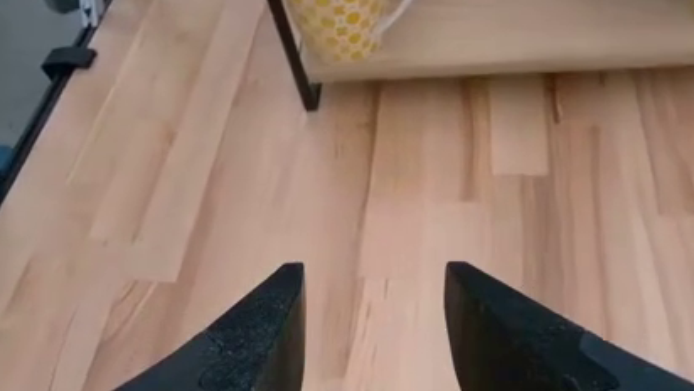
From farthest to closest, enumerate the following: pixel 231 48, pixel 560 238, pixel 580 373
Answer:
pixel 231 48 > pixel 560 238 > pixel 580 373

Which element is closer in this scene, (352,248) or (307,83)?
(352,248)

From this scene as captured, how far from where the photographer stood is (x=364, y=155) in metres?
0.453

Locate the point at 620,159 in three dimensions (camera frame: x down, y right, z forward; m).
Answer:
(-0.027, 0.204, 0.415)

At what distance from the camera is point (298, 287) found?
94 millimetres

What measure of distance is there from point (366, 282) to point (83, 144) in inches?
12.20

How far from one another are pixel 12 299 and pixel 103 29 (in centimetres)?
32.4

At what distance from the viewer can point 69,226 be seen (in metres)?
0.460

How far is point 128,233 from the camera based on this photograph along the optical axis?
1.463 feet

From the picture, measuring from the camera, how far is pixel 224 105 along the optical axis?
51.0cm

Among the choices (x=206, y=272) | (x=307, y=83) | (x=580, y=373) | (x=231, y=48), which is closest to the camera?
(x=580, y=373)

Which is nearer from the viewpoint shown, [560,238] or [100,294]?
[560,238]

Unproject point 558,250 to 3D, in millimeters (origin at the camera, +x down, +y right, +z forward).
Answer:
(38, 145, 383)

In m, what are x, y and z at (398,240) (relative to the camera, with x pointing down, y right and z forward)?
(0.033, 0.037, 0.406)

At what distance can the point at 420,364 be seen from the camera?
355mm

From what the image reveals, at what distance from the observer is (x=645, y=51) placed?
1.345 ft

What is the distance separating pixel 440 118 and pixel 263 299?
0.394 metres

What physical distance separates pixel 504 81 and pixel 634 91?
101 millimetres

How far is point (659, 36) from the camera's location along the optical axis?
0.414 meters

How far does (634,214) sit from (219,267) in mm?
302

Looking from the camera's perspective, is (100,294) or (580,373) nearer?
(580,373)

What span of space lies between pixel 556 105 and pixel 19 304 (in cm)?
46.0

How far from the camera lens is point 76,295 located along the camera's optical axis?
42.1cm
